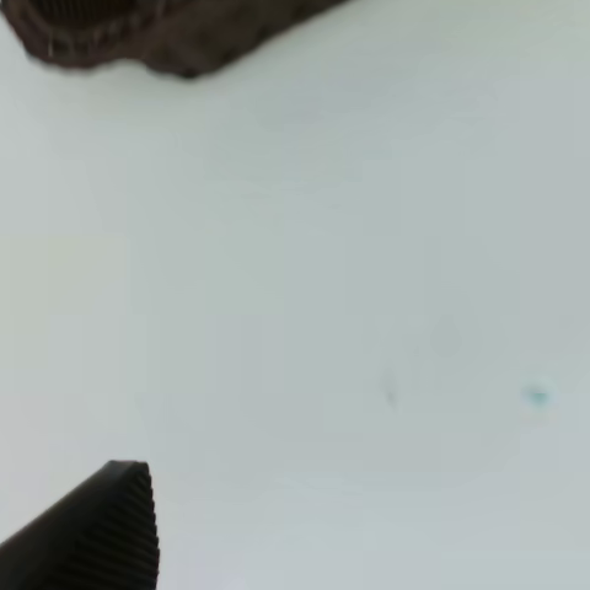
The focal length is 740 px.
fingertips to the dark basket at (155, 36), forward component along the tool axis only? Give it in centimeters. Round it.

23 cm

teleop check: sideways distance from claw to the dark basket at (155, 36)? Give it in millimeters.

left 91 mm

